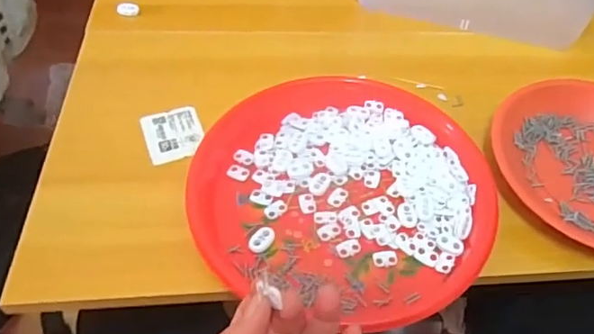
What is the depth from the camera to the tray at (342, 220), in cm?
46.7
